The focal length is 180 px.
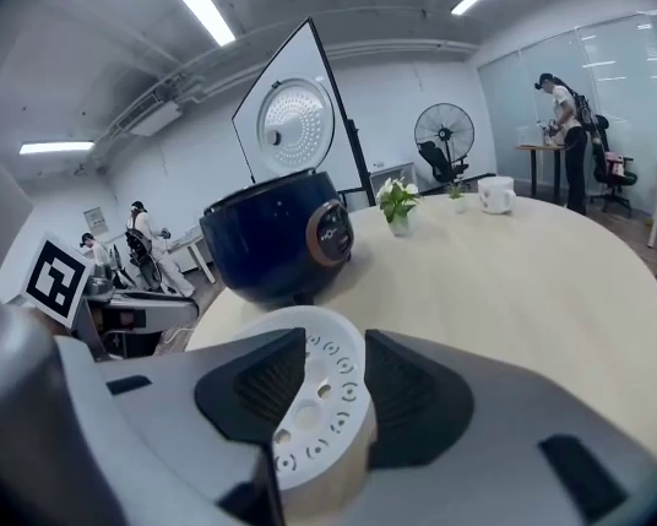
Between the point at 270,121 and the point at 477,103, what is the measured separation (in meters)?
4.48

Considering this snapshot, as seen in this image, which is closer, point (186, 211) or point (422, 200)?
point (422, 200)

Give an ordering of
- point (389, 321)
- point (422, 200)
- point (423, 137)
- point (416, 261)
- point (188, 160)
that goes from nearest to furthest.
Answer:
point (389, 321)
point (416, 261)
point (422, 200)
point (423, 137)
point (188, 160)

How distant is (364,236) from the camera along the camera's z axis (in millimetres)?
550

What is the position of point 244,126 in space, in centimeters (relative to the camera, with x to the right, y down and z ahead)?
(-70.0, -108.3, 119.6)

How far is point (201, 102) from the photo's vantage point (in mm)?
2162

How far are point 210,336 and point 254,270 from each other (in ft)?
0.68

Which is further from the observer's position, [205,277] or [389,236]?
[205,277]

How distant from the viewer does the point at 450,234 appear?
382 mm

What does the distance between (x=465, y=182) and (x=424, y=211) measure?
146.40 inches

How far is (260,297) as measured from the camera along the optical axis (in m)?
0.31

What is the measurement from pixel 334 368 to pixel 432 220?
0.48 meters

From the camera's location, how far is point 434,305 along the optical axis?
240 mm

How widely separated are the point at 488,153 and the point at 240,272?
4741 millimetres

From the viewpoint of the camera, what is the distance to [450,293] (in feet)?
0.80

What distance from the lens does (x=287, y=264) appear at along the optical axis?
271 mm

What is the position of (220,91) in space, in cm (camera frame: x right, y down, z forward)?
(-170.3, -253.7, 188.6)

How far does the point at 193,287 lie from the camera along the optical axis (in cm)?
265.0

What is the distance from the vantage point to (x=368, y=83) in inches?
87.71

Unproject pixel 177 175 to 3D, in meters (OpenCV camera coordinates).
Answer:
(-2.871, -1.545, 2.696)

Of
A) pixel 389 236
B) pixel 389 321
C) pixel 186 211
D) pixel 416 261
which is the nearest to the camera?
pixel 389 321

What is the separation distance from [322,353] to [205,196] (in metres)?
3.74

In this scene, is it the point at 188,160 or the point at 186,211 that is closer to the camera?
the point at 188,160
